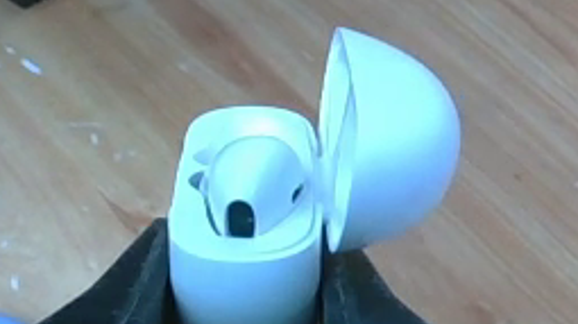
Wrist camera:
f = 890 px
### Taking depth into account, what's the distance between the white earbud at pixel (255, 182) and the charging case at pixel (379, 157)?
1.7 centimeters

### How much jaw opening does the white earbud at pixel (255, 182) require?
1.4 centimeters

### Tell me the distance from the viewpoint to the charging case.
10.9 centimeters

